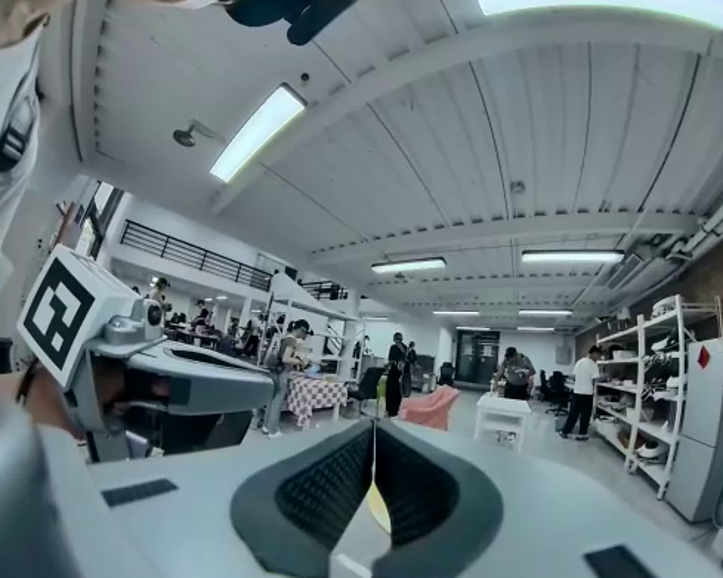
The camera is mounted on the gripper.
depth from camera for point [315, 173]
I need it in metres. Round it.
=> 2.19 metres
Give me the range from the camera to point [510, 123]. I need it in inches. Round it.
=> 48 inches
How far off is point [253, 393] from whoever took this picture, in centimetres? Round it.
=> 14 centimetres
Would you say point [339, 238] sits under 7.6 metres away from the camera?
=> yes
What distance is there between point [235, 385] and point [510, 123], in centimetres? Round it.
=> 203 centimetres
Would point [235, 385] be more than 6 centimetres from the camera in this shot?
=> yes
